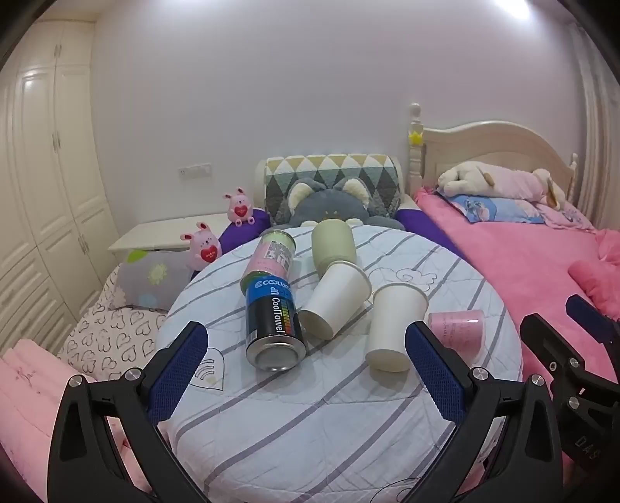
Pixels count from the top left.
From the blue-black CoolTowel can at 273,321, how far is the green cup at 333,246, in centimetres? 17.6 centimeters
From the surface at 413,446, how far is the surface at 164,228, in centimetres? 160.5 centimeters
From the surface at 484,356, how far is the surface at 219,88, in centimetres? 147.7 centimeters
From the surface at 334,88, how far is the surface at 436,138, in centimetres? 60.0 centimeters
